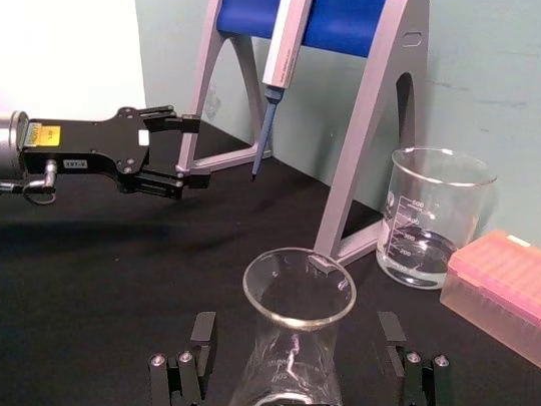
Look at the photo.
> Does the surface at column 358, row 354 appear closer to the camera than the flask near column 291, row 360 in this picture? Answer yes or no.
No.
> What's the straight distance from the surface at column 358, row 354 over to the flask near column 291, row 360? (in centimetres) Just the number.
17.7
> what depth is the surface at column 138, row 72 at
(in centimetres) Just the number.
105.1
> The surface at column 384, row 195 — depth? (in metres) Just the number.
0.513
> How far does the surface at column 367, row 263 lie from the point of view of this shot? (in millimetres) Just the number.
419
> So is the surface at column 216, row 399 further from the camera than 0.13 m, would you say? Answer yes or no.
Yes.
